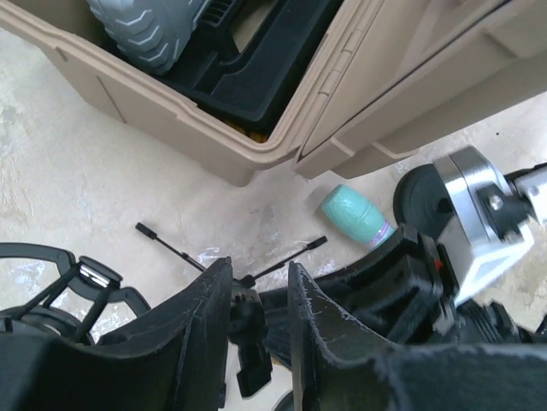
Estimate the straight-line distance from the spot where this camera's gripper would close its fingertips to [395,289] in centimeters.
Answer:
7.6

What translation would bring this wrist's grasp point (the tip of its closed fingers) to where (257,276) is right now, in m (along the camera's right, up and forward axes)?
(-0.012, -0.051, 0.248)

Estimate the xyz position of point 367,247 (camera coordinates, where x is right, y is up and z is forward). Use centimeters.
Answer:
(10.8, -4.9, 42.3)

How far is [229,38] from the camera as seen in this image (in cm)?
35.6

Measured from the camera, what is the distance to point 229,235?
15.75 inches

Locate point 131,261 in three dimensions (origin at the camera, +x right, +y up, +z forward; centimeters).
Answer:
(-14.6, -5.8, 37.8)

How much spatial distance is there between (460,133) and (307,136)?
329mm

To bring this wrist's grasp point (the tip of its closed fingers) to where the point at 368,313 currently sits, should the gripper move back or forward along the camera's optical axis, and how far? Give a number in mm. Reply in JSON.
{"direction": "forward", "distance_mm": 40}

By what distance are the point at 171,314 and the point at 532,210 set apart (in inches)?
6.02

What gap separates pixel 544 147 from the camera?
19.41 inches

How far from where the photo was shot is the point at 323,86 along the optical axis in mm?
250

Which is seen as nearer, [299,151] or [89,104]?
[299,151]

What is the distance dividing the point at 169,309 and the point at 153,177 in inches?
12.85

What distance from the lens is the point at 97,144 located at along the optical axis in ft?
1.295

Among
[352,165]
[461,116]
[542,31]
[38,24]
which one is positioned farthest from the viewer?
[38,24]

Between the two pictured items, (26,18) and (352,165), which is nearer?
(352,165)

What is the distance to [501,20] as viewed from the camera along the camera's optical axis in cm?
8.0

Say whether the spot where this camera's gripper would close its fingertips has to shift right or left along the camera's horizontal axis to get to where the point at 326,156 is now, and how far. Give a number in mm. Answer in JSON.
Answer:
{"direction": "right", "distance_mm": 32}

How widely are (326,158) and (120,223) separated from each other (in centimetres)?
27.4

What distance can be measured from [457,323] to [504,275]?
13.40 inches

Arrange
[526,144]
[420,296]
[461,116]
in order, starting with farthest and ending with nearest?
[526,144] → [420,296] → [461,116]

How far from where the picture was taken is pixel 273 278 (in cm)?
39.9

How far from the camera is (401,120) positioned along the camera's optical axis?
13.4 cm

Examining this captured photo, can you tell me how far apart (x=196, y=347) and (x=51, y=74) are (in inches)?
16.91

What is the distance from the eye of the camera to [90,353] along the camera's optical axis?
40 mm

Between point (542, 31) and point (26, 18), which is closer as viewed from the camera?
point (542, 31)

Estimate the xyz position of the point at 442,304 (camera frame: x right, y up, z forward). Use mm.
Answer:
(81, -48, 174)
